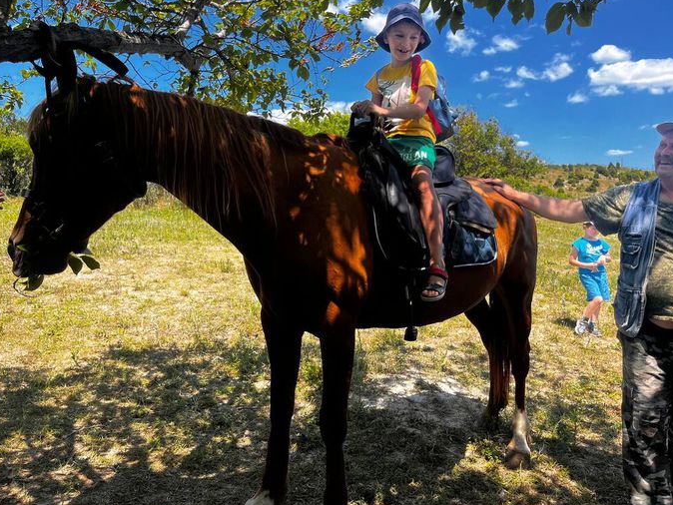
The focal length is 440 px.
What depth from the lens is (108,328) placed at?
19.6ft

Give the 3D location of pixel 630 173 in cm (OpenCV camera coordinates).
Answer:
(4737, -1279, 6993)

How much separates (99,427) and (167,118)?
2958 millimetres

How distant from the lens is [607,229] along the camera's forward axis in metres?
2.39

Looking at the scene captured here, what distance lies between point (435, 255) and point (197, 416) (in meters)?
2.68

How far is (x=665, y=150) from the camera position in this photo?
215 cm

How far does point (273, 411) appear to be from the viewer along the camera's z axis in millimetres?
2742

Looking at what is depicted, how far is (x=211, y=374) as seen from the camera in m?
4.73

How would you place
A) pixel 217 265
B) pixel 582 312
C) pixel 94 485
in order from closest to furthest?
pixel 94 485 → pixel 582 312 → pixel 217 265

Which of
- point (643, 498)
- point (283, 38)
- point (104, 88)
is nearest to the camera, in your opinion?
point (104, 88)

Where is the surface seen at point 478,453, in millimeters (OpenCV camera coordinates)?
(1098, 1552, 3372)

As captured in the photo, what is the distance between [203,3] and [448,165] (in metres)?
2.22

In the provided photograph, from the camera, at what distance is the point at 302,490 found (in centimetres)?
294

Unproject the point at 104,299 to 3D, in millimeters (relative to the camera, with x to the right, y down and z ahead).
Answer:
(-3767, 769, 7137)

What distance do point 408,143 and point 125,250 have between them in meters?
9.61

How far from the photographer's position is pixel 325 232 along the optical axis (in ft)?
7.34

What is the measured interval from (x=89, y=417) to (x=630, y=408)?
407 centimetres

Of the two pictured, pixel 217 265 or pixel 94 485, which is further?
pixel 217 265

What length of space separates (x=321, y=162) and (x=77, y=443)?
9.79 ft

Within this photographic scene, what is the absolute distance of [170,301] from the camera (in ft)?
23.8

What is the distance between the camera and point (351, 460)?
326 centimetres

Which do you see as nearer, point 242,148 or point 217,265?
point 242,148

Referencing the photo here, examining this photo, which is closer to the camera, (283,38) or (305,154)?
(305,154)
